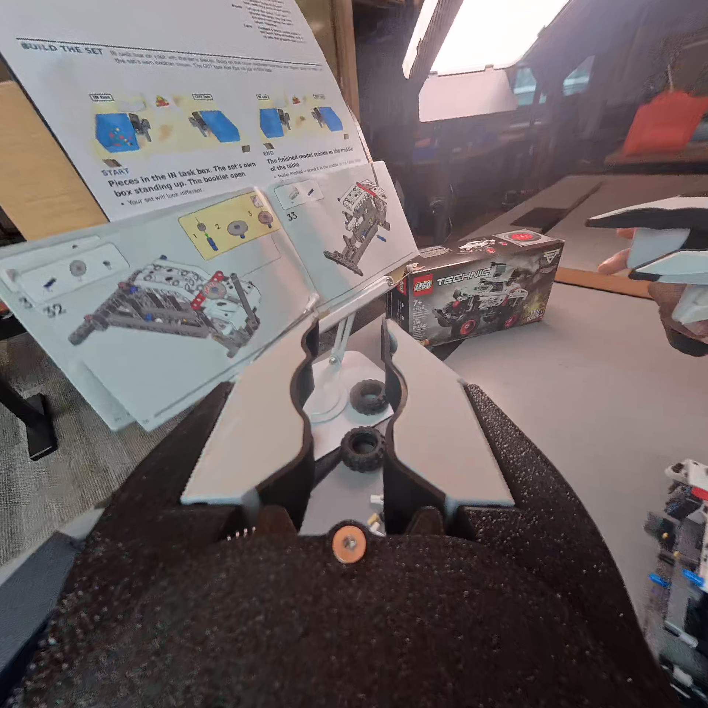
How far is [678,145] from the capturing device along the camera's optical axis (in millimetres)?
1860

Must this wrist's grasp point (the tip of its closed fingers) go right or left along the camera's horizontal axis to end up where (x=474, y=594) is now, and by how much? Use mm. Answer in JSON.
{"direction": "right", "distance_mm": 19}

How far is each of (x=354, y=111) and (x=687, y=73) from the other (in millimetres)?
3461

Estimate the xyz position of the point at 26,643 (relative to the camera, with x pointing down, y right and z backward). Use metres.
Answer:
(0.219, -0.248, -0.225)

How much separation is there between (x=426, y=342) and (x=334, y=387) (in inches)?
6.95

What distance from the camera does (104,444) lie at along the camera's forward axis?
132.0 cm

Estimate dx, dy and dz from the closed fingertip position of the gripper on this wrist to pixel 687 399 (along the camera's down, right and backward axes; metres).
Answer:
(0.072, 0.421, -0.222)

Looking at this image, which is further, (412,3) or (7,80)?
(412,3)

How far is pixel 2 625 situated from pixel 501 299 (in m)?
0.653

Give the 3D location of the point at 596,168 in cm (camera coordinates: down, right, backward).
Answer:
(-145.9, 190.8, -233.4)

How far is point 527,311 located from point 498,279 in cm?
10.2

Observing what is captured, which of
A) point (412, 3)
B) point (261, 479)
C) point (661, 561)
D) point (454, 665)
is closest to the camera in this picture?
point (454, 665)

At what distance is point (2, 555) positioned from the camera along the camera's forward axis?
0.973 metres

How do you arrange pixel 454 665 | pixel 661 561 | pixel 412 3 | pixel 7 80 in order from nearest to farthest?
pixel 454 665, pixel 7 80, pixel 661 561, pixel 412 3

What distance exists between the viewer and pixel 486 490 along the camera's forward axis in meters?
0.065

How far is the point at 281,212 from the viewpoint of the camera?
0.279 metres

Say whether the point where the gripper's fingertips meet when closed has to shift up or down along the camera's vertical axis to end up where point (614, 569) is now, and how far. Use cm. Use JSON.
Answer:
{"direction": "down", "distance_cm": 5.3}

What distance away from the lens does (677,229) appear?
23.6 centimetres

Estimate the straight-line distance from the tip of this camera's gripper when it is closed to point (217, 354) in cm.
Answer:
13.8

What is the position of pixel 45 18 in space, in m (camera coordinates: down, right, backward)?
(-0.216, -0.200, -0.192)

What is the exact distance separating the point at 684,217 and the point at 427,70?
1.206ft

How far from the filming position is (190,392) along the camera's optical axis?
0.225 meters

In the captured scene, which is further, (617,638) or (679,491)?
(679,491)

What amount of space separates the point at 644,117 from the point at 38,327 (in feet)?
10.152

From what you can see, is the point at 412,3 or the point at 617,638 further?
the point at 412,3

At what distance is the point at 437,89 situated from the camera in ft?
1.661

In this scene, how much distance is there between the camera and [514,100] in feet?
1.708
